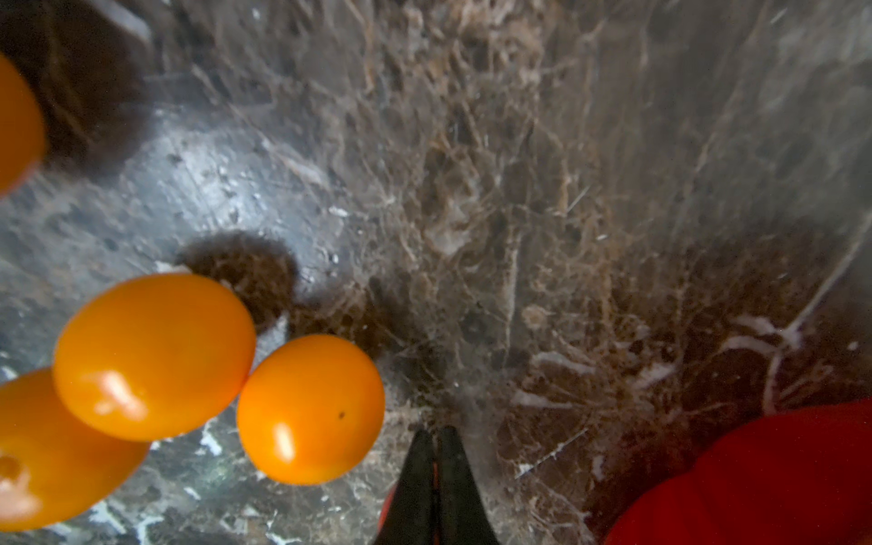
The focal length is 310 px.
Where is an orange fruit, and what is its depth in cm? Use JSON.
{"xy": [310, 413], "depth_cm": 6.5}
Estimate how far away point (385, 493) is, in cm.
6.8
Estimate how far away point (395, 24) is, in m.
0.06
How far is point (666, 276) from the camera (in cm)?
9.2
